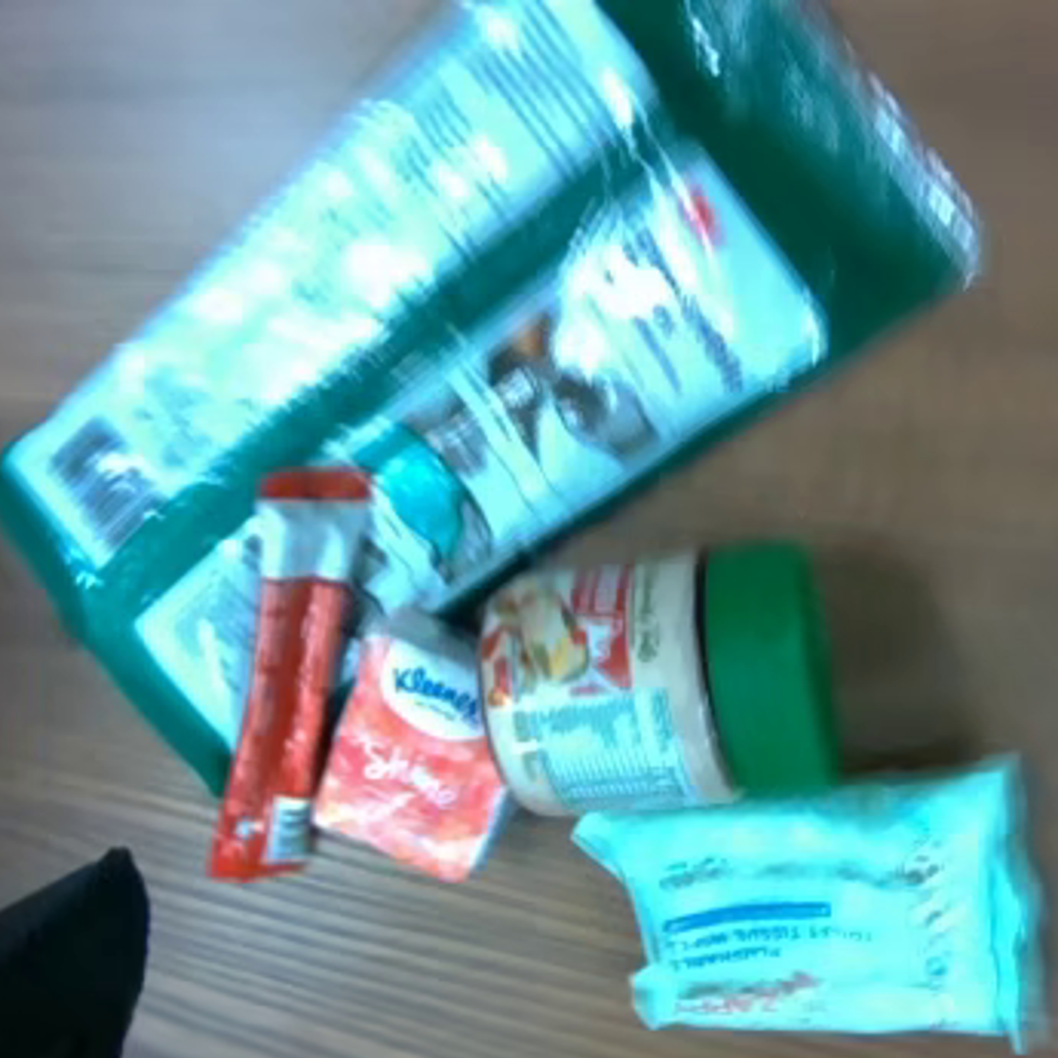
If a strip of tape covers one side edge of the picture far enough to hide the green packet @ (624, 210) but not the barcode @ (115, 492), which edge is it on: left or right? right
Which edge should a side-to-side scan start from, left or right, if the barcode is meant to come ahead of the green lid? left
If the green lid is the target, which direction of camera turn would worsen the aim, right or left? left
